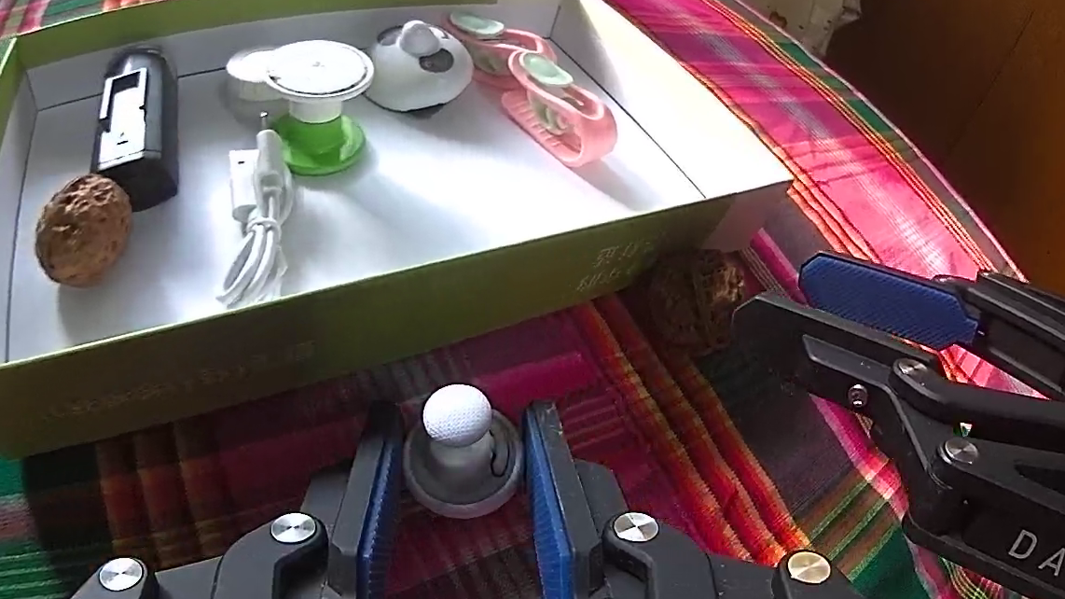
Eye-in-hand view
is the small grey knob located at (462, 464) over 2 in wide No
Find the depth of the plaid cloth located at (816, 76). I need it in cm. ~34.5 cm
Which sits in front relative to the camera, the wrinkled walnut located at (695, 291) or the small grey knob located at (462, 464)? The small grey knob
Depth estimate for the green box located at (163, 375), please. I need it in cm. ~10.1 cm
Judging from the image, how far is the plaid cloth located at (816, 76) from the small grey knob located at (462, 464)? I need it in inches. ~15.6 in
